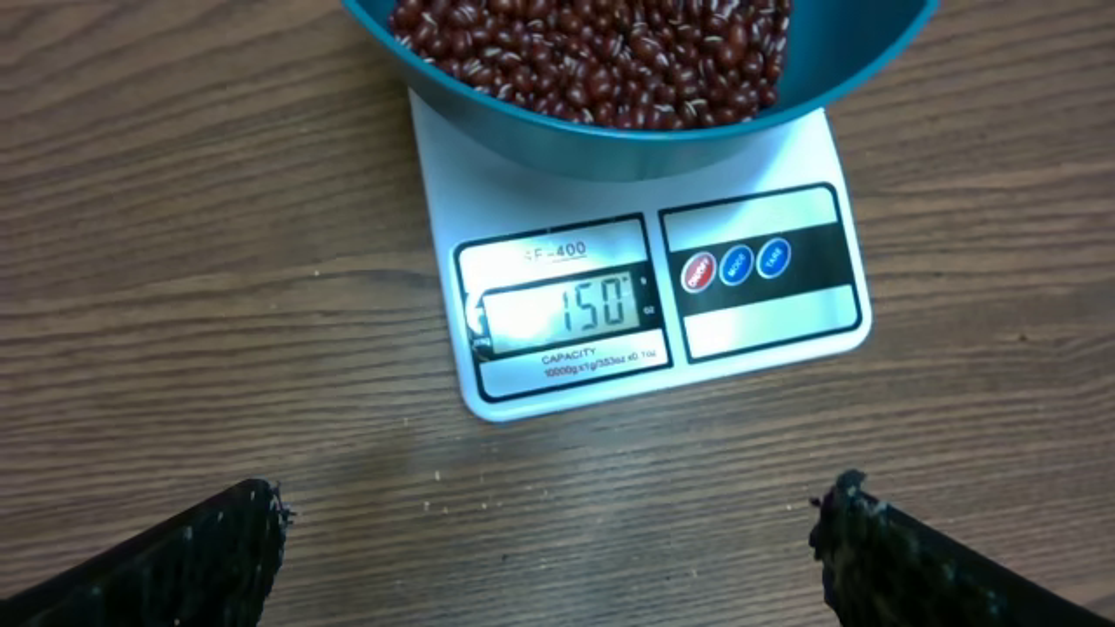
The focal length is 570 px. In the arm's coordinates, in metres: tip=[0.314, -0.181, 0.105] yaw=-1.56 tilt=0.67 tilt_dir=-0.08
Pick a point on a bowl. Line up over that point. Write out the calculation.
Bowl: at (521, 121)
Spot straight below the gripper: (532, 474)
Gap right in the picture: about -0.007 m
Gap up in the picture: about 0.077 m
Picture right, in the arm's axes = (cos(yaw), sin(yaw)) = (cos(-1.56), sin(-1.56)) = (0.011, -1.000)
Picture up, in the arm's axes = (-sin(yaw), cos(yaw)) = (1.000, 0.011)
Move = gap right * picture right + gap up * picture up = -0.007 * (0.011, -1.000) + 0.077 * (1.000, 0.011) = (0.077, 0.008) m
Goal = tip + move = (0.314, -0.181) + (0.077, 0.008) = (0.391, -0.173) m
Length of the move = sqrt(0.077^2 + 0.008^2) = 0.077 m
Lined up before moving (within 0.02 m)? 0.077 >= 0.02, so no
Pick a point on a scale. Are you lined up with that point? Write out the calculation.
Scale: at (765, 331)
Spot straight below the gripper: (532, 474)
Gap right in the picture: about 0.083 m
Gap up in the picture: about 0.051 m
Picture right, in the arm's axes = (cos(yaw), sin(yaw)) = (cos(-1.56), sin(-1.56)) = (0.011, -1.000)
Picture up, in the arm's axes = (-sin(yaw), cos(yaw)) = (1.000, 0.011)
Move = gap right * picture right + gap up * picture up = 0.083 * (0.011, -1.000) + 0.051 * (1.000, 0.011) = (0.052, -0.082) m
Goal = tip + move = (0.314, -0.181) + (0.052, -0.082) = (0.366, -0.263) m
Length of the move = sqrt(0.052^2 + (-0.082)^2) = 0.097 m
Lined up (within 0.02 m)? 0.097 >= 0.02, so no
